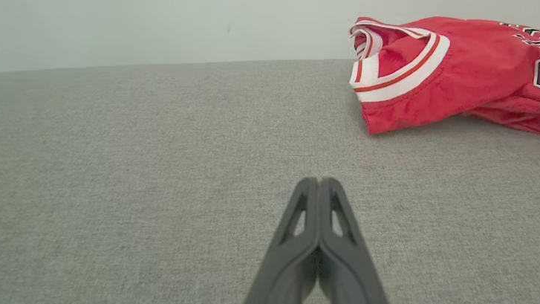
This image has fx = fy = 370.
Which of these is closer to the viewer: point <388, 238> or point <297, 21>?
point <388, 238>
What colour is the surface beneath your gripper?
Grey
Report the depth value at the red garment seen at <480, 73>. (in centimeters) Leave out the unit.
25.0
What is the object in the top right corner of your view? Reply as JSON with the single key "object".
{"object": "red garment with white striped trim"}
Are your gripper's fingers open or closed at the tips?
Closed
